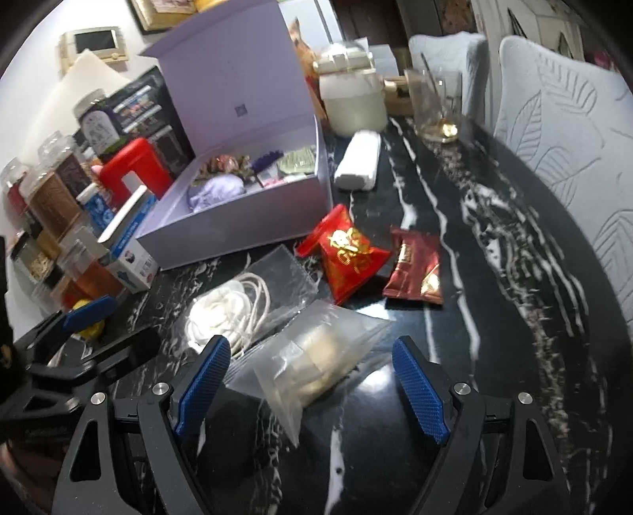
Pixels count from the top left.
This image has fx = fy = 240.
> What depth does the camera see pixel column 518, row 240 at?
From the lens, pixel column 518, row 240 is about 153 millimetres away.
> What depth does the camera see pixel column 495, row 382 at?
From the lens, pixel column 495, row 382 is about 102 millimetres away.
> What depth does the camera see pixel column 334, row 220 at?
From the lens, pixel column 334, row 220 is about 181 millimetres away.
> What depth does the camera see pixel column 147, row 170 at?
From the lens, pixel column 147, row 170 is about 277 millimetres away.
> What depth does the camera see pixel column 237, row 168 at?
From the lens, pixel column 237, row 168 is about 326 millimetres away.
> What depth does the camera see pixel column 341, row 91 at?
From the lens, pixel column 341, row 91 is about 275 millimetres away.
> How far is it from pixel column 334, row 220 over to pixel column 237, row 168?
A straight line from pixel column 334, row 220 to pixel column 237, row 168 would be 223 millimetres long.
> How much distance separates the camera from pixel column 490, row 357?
The camera sees pixel column 490, row 357 at a depth of 112 millimetres.
